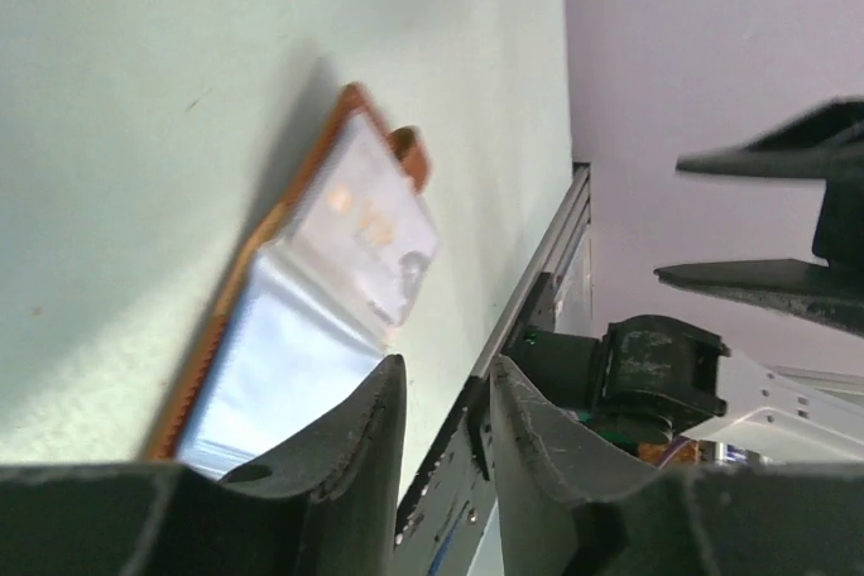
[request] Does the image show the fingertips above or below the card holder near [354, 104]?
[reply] Below
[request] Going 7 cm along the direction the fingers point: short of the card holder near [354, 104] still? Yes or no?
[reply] Yes
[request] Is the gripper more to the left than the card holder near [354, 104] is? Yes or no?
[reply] No
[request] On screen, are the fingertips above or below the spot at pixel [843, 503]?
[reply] Above
